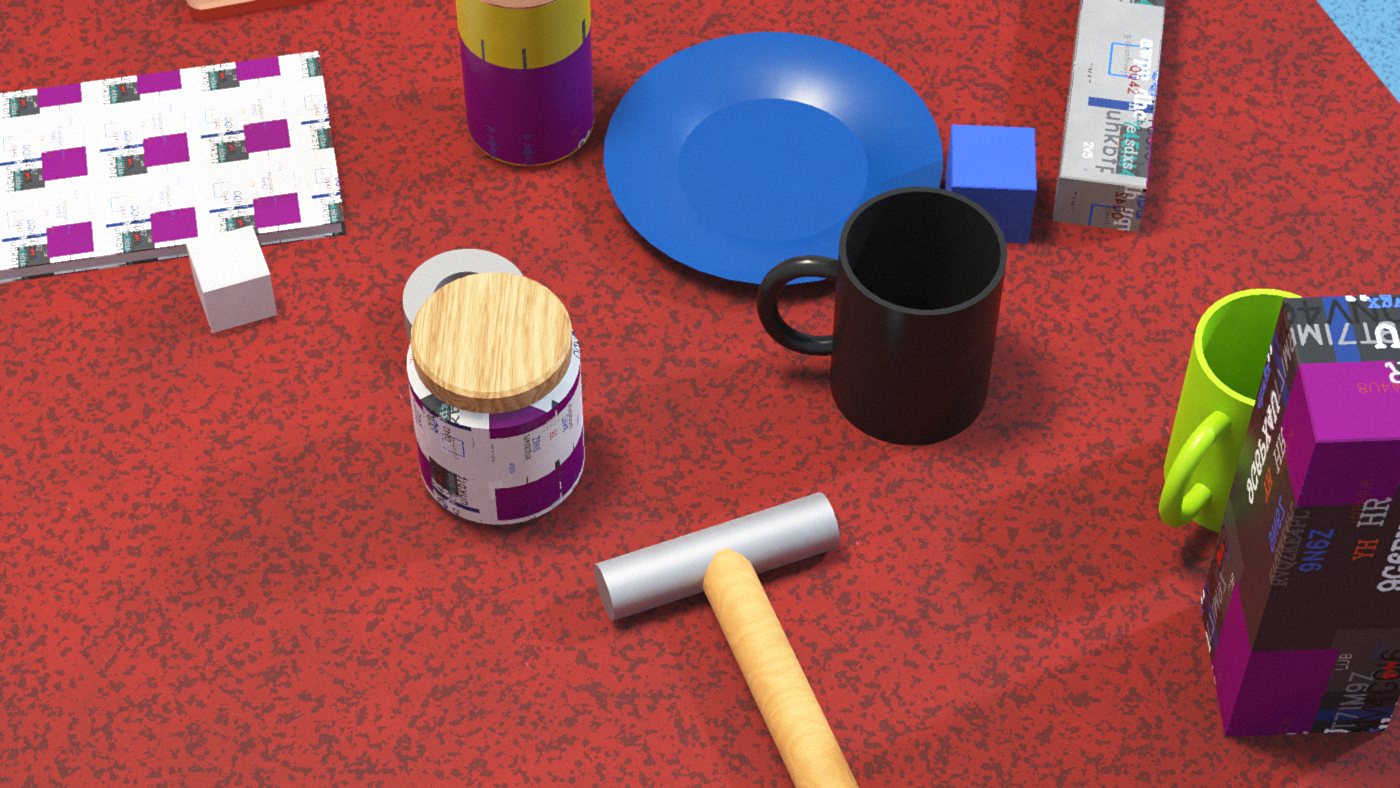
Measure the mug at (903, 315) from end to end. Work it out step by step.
Real size ≈ 11.4 cm
Edges: (830, 384), (999, 227)
Size in the image = √((999 - 830)² + (384 - 227)²) = 231 px
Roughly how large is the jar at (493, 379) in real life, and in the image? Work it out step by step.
Real size ≈ 11.7 cm
Edges: (488, 273), (502, 523)
Size in the image = √((502 - 488)² + (523 - 273)²) = 250 px
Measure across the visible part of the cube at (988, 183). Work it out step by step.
Real size ≈ 4.4 cm
Edges: (945, 182), (1035, 186)
Size in the image = √((1035 - 945)² + (186 - 182)²) = 90 px
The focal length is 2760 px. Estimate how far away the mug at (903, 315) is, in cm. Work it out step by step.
Distance = focal length · real size / size in the image = 2760 · 11.4 / 231 = 136.2 cm
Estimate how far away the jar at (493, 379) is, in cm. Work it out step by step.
Distance = focal length · real size / size in the image = 2760 · 11.7 / 250 = 129.2 cm
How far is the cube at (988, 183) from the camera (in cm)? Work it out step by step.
Distance = focal length · real size / size in the image = 2760 · 4.4 / 90 = 134.9 cm
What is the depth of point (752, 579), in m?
1.24
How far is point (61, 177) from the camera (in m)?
1.40
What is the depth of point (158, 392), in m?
1.33
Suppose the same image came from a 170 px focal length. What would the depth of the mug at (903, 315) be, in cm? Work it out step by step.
Distance = focal length · real size / size in the image = 170 · 11.4 / 231 = 8.4 cm
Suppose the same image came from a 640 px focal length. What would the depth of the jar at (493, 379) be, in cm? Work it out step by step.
Distance = focal length · real size / size in the image = 640 · 11.7 / 250 = 30.0 cm
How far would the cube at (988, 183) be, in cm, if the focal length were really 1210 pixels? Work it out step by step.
Distance = focal length · real size / size in the image = 1210 · 4.4 / 90 = 59.2 cm
